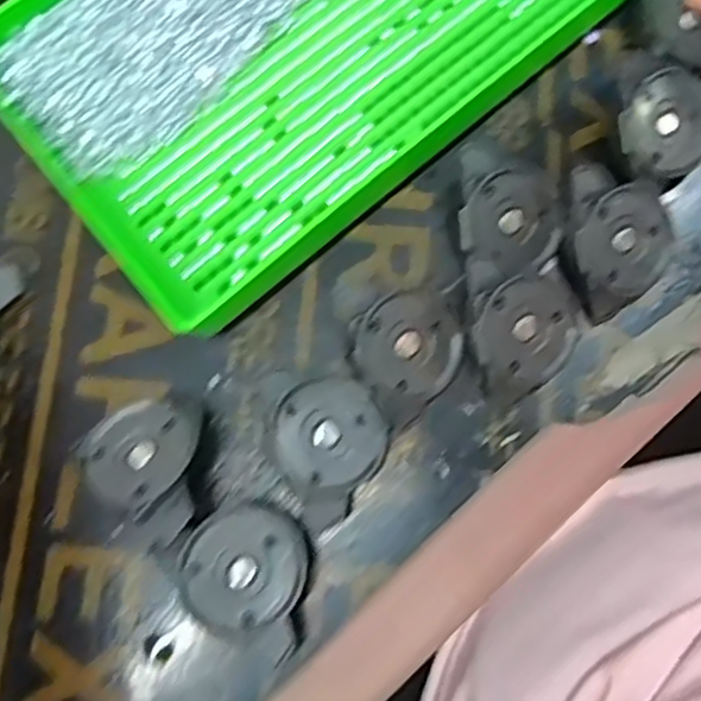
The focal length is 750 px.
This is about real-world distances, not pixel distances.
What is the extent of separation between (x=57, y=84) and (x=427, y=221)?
0.515 feet

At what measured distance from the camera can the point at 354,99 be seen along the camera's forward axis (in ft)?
0.997

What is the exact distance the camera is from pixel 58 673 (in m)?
0.302

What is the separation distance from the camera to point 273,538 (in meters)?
0.286

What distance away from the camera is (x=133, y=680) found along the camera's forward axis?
29.9 centimetres

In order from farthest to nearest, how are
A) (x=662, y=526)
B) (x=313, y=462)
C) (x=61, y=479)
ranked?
(x=662, y=526) > (x=61, y=479) > (x=313, y=462)

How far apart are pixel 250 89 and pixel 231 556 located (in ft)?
0.595

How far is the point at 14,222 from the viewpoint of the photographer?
324 mm

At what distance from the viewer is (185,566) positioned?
0.914ft

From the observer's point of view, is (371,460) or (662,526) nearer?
(371,460)

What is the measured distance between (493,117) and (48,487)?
0.760 ft

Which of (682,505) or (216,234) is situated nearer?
(216,234)

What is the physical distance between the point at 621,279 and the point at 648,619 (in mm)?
147

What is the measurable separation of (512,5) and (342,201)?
114 millimetres

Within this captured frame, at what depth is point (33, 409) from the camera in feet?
1.040

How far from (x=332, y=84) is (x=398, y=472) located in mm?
159

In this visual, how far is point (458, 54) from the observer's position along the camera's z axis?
0.302 metres

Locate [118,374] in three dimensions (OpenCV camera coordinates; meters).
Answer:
(-0.091, 0.008, 0.317)

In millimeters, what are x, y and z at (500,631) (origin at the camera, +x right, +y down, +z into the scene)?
(71, 128, 358)

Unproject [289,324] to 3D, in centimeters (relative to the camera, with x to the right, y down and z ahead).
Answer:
(-2.4, -1.1, 30.9)

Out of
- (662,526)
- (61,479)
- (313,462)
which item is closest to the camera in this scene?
(313,462)

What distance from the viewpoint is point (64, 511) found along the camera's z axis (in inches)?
12.10

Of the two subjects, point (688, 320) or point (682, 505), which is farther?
point (682, 505)
